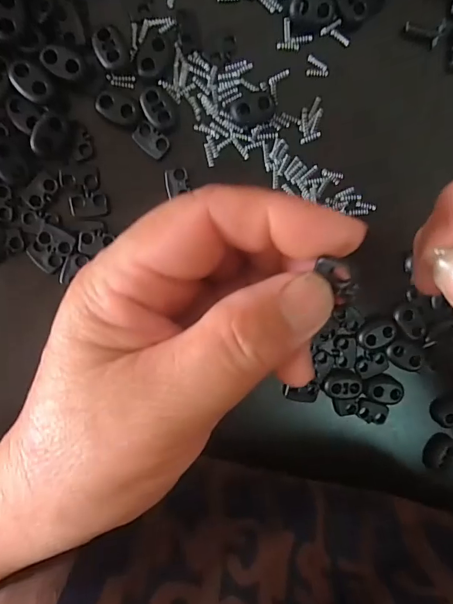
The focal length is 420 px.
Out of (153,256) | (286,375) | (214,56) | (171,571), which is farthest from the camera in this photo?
(214,56)

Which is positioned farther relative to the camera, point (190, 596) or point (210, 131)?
point (210, 131)

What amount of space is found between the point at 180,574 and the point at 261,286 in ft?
0.381

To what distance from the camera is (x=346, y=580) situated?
0.190 metres

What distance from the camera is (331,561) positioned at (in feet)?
0.645

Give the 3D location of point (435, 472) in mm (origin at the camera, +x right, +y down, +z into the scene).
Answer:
(122, 99, 247)

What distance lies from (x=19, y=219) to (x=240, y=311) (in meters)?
0.147

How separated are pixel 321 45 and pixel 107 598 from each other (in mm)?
256

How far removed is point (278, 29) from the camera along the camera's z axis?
20.9 cm

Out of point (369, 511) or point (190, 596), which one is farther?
point (369, 511)

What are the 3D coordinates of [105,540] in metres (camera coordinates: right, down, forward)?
(-0.047, 0.093, 0.164)

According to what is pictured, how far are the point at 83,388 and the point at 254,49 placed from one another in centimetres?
18.5

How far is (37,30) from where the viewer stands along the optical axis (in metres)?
0.192

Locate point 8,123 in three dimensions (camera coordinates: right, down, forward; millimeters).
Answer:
(-101, -83, 197)

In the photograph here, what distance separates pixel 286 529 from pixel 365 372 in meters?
0.095

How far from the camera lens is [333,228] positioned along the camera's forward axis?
0.366 feet

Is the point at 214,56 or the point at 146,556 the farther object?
the point at 214,56

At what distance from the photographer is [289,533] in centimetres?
19.0

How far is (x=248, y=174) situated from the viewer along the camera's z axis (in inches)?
8.59

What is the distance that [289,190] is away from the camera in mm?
221

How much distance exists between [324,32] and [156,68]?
8.6 cm

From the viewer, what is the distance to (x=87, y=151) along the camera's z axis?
207 millimetres

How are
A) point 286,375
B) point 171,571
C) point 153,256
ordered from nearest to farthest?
point 153,256
point 286,375
point 171,571
